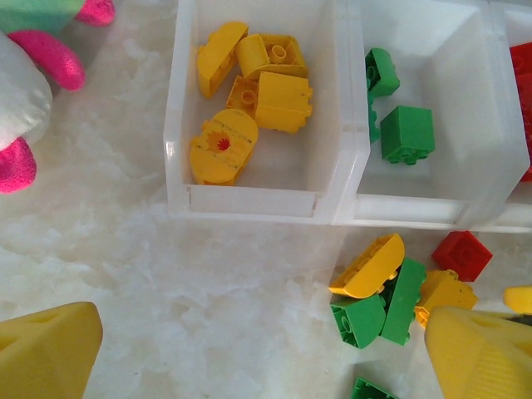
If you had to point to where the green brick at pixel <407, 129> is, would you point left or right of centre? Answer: right
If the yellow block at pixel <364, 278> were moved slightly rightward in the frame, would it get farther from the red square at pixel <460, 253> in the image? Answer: no
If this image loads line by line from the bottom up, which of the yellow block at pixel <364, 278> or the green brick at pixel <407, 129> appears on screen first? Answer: the yellow block
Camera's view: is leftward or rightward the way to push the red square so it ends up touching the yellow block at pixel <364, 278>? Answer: leftward
